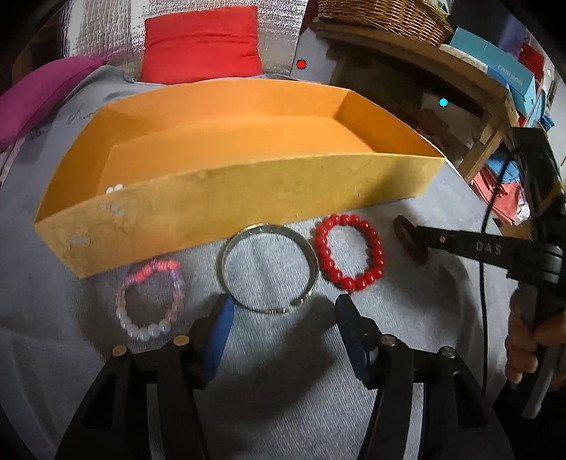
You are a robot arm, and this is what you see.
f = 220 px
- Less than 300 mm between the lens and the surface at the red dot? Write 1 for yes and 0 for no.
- 0
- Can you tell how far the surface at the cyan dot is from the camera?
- approx. 486 mm
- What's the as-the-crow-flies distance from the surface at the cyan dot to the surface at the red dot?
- approx. 620 mm
